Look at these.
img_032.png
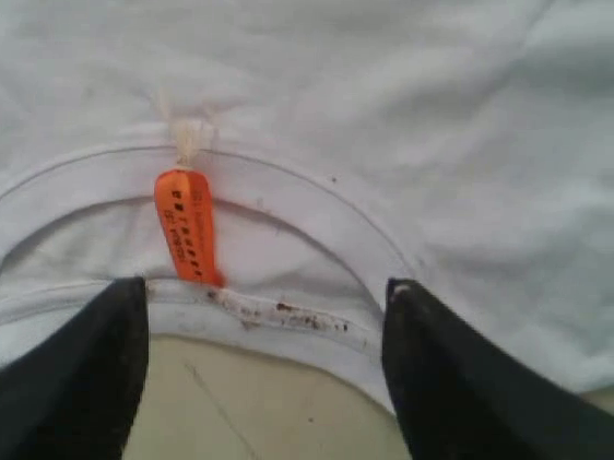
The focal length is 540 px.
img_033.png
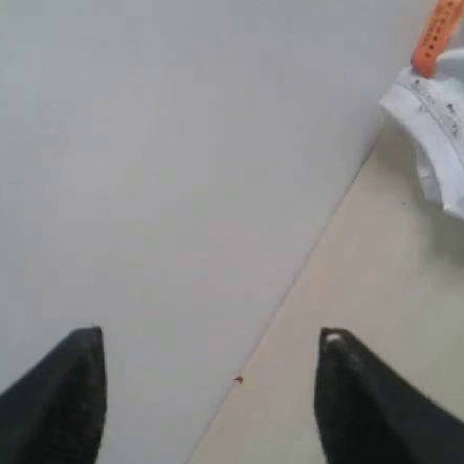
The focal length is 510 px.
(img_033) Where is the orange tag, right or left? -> right
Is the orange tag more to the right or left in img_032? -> left
